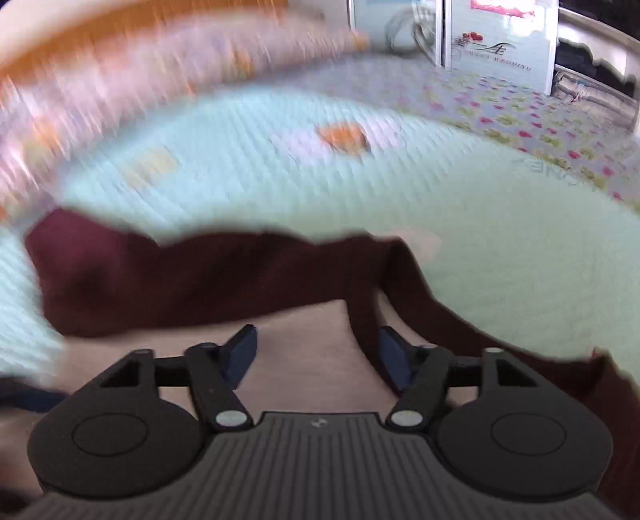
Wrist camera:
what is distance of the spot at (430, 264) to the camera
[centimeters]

22.2cm

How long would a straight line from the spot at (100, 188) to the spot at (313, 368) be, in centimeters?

49.6cm

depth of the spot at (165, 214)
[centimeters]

31.3cm

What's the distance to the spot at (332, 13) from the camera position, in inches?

63.3in

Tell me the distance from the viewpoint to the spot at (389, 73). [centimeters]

82.5cm

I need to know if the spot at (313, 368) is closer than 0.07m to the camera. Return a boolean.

False

